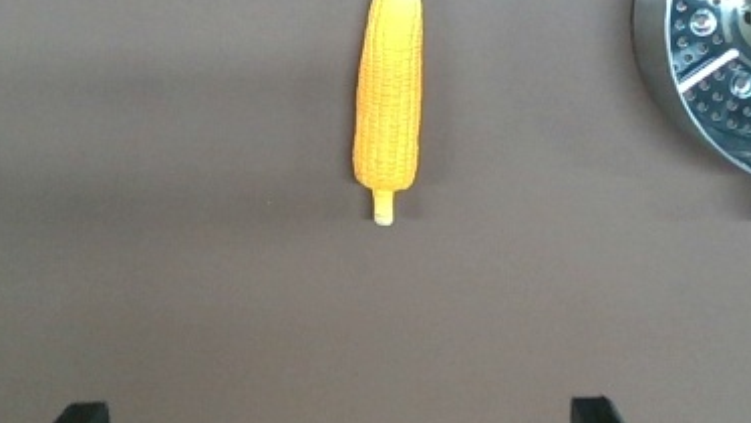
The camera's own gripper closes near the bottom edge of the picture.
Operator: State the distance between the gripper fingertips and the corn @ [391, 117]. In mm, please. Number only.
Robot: 423
